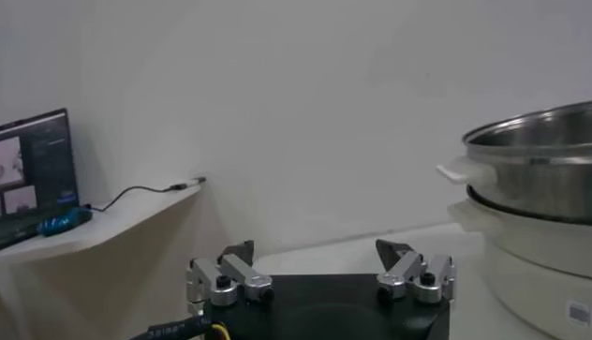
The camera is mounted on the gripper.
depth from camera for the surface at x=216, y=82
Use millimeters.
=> about 709 millimetres
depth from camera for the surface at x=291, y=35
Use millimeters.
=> about 664 millimetres
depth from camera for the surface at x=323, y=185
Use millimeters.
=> about 710 millimetres
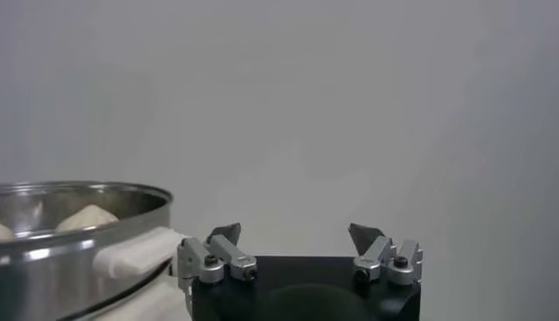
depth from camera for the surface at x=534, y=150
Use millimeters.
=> about 429 millimetres
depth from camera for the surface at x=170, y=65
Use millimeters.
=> about 606 millimetres
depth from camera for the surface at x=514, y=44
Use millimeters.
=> about 437 millimetres
